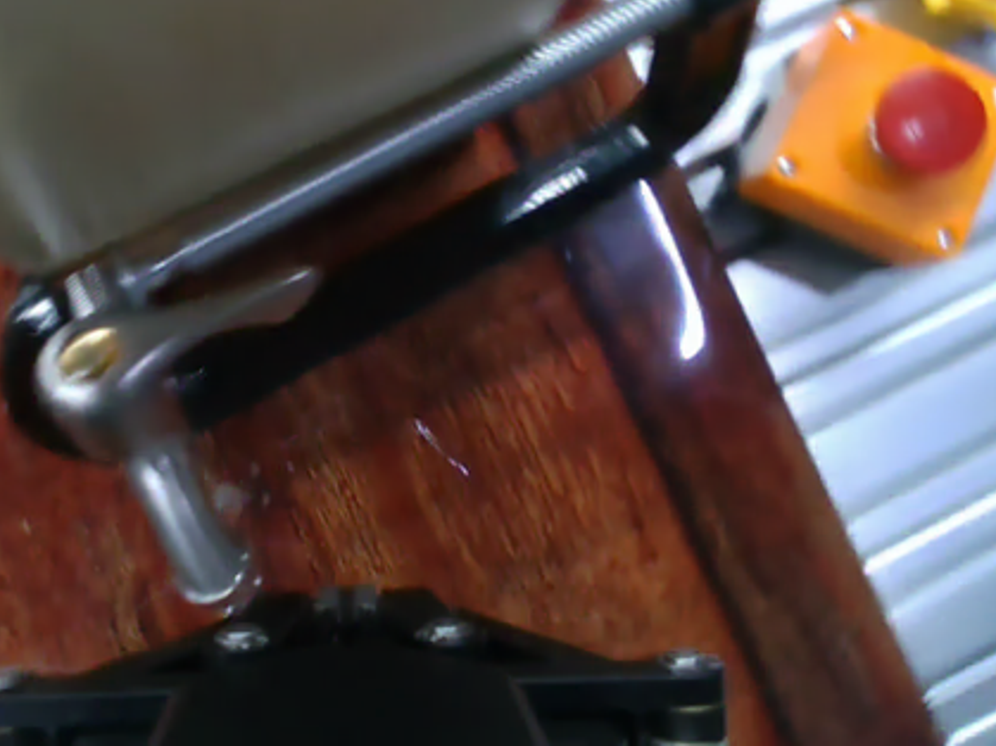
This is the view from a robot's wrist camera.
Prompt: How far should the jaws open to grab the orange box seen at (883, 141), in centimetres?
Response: It's about 7.9 cm across.

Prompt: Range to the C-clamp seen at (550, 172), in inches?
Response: I'd say 16.3 in.

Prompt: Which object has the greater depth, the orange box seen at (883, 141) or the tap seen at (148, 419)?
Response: It would be the orange box.

